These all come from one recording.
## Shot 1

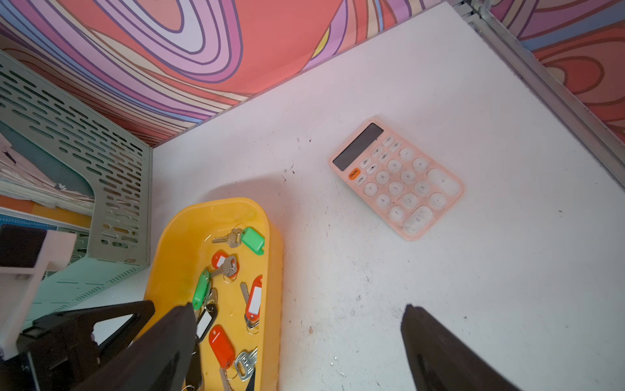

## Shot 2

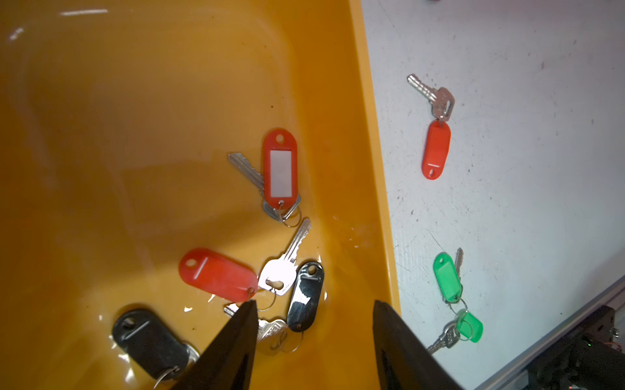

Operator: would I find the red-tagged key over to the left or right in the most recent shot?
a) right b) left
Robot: b) left
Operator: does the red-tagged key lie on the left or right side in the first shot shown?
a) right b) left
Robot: b) left
